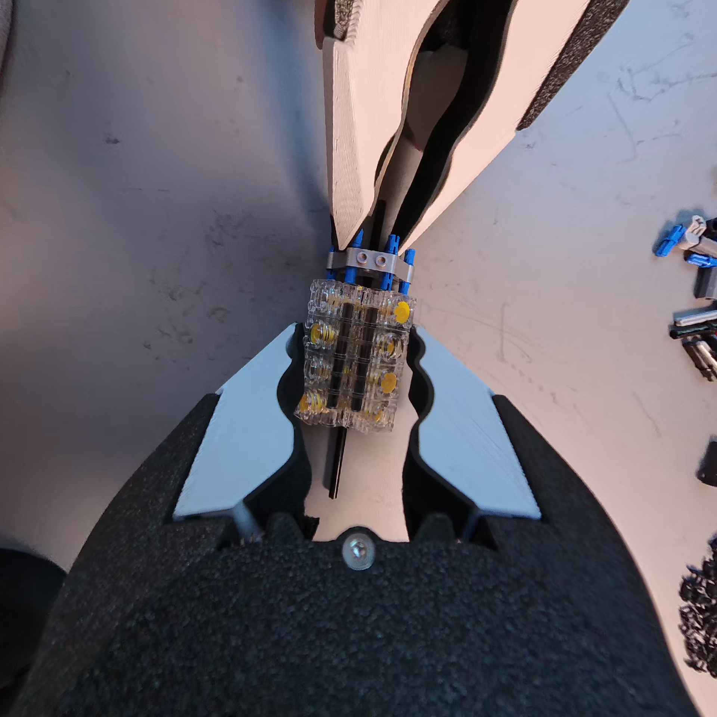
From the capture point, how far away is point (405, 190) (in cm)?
15.2

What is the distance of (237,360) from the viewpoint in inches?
6.15

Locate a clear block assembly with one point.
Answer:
[355, 360]

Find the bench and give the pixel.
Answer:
(543,240)

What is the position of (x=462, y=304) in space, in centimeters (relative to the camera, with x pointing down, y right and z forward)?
(-2.8, 5.4, 15.7)

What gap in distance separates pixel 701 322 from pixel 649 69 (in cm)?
13.0

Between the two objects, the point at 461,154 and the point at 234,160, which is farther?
the point at 234,160

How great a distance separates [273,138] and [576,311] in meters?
0.178

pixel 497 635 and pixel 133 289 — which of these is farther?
pixel 133 289

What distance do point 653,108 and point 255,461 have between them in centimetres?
24.3

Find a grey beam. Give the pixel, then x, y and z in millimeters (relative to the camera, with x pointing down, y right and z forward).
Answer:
(370, 260), at (-42, 5, 130)

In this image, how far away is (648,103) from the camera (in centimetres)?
15.2

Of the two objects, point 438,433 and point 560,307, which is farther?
point 560,307

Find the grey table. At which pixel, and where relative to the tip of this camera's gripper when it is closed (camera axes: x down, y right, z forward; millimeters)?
[155,194], offset (-67, -100, -4)

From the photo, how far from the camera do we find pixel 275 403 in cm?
8.9

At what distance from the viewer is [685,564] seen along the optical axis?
0.564ft

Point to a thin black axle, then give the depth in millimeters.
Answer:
[337,465], 158 millimeters

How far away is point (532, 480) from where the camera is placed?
68 millimetres

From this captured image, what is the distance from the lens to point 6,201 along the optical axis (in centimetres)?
14.6

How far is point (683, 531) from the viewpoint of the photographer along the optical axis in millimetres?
170

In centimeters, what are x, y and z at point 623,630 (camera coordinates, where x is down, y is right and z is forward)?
(4.2, 4.1, 4.6)

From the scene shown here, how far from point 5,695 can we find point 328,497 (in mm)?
179
